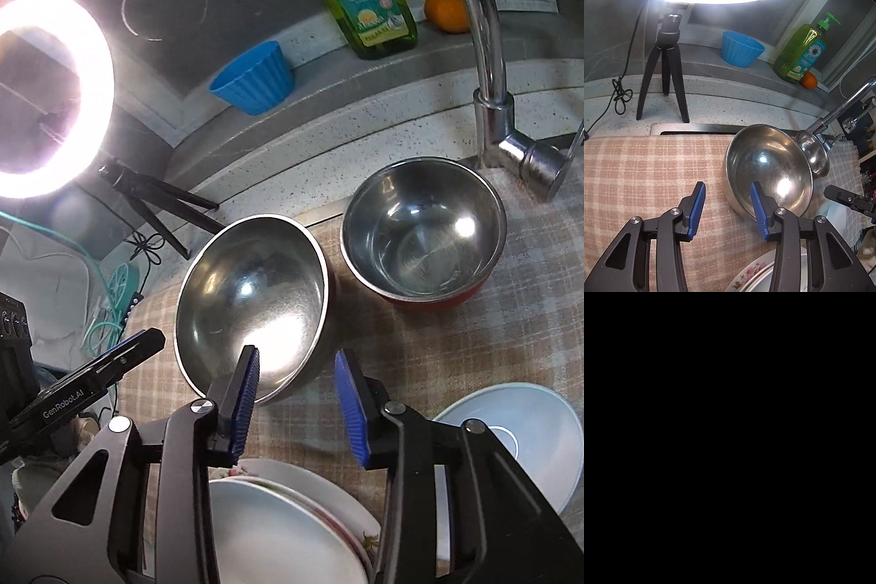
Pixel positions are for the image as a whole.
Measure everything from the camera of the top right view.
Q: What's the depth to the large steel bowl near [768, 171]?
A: From the look of it, the large steel bowl near [768, 171] is 0.215 m from the camera.
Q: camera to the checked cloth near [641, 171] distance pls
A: The camera is separated from the checked cloth near [641, 171] by 0.171 m.
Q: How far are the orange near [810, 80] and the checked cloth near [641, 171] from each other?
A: distance from the orange near [810, 80] to the checked cloth near [641, 171] is roughly 0.533 m
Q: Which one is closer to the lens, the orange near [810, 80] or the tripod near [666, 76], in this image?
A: In the depth comparison of the orange near [810, 80] and the tripod near [666, 76], the closer one is the tripod.
